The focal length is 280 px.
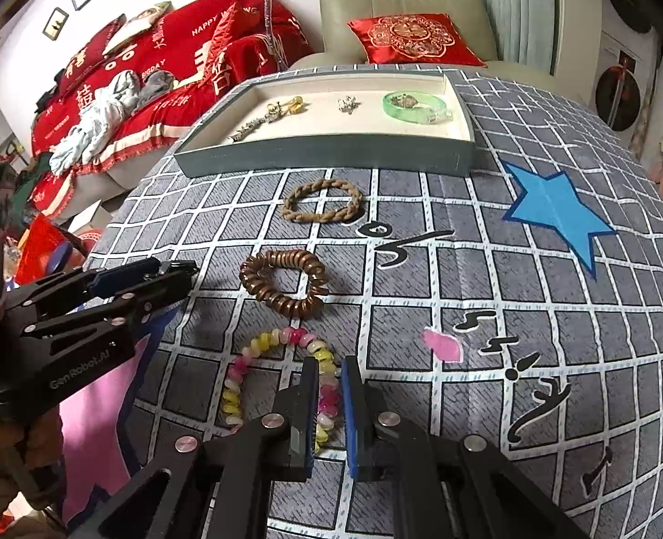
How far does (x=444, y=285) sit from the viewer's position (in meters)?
0.15

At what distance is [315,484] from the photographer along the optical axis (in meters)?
0.10

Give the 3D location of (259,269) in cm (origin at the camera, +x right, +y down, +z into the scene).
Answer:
(-4.6, 0.0, 17.5)

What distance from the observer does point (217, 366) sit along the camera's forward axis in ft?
0.48

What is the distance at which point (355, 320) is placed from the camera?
0.15 m

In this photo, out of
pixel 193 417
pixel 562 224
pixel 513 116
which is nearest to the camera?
pixel 193 417

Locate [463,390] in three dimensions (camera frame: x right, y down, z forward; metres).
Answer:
(0.066, 0.059, 0.119)

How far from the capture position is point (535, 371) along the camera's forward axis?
11.4 centimetres

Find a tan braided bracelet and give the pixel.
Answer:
(321, 200)

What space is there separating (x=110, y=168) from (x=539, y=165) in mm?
1594

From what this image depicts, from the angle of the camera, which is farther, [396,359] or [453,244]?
[453,244]

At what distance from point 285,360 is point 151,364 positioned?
97 millimetres

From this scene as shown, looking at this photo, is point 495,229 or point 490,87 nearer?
point 495,229

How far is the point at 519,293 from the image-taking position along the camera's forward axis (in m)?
0.14

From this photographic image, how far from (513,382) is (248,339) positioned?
14.8 centimetres

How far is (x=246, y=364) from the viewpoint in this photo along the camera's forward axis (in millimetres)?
143

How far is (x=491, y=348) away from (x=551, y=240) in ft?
0.35

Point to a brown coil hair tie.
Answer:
(285, 280)

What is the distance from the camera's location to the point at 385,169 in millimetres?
225
